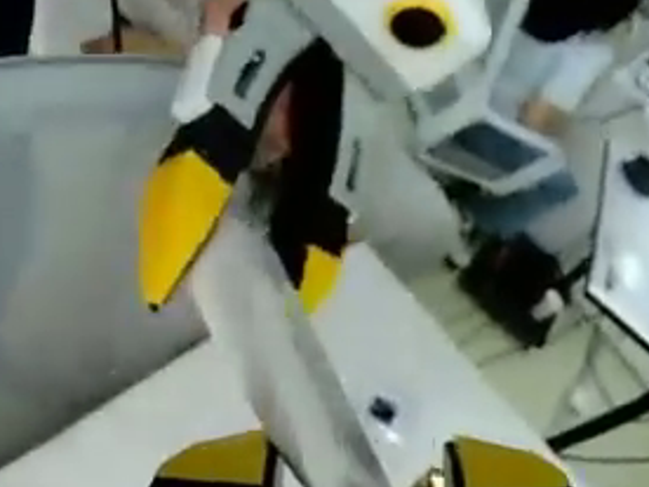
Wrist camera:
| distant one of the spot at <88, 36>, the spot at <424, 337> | spot at <88, 36> |
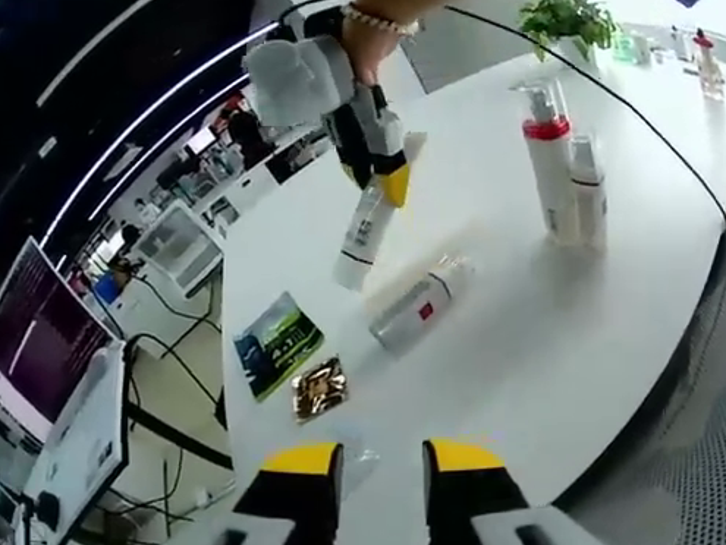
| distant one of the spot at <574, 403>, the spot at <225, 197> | spot at <225, 197> |
